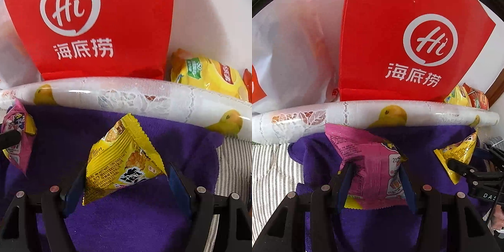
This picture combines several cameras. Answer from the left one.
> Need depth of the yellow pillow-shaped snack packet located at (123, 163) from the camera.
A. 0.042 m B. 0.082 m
B
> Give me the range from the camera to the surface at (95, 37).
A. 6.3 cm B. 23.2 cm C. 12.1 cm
C
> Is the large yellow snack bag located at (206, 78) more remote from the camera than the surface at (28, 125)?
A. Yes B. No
A
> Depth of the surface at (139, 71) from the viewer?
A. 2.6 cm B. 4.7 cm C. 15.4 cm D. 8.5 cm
C
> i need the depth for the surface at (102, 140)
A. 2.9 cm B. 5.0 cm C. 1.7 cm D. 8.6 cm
D
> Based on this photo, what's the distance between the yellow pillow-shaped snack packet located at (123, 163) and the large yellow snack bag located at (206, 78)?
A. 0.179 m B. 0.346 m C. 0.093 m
A
